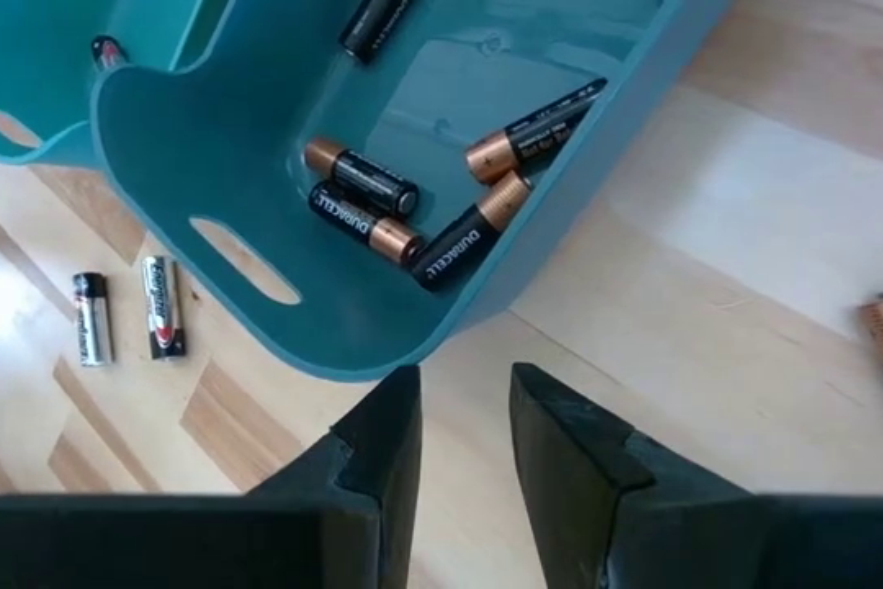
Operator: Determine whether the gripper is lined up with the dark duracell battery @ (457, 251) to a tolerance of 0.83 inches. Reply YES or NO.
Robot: YES
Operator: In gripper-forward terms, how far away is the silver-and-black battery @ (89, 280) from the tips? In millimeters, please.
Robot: 167 millimeters
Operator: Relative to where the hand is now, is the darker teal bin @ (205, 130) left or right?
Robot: Left
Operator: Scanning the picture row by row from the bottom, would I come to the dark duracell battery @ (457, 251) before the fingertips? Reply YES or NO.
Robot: NO
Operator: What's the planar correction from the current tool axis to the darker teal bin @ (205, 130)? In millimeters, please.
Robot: Left: 83 millimeters / up: 46 millimeters
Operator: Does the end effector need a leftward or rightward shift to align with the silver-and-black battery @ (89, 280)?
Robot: Left
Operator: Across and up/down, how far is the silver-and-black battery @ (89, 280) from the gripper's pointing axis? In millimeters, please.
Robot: Left: 177 millimeters / down: 32 millimeters
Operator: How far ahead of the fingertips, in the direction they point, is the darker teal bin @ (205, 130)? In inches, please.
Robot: 4.0 inches
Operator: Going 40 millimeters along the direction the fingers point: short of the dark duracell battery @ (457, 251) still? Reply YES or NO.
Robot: YES
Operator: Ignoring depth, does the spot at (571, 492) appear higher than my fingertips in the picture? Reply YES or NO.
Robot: NO
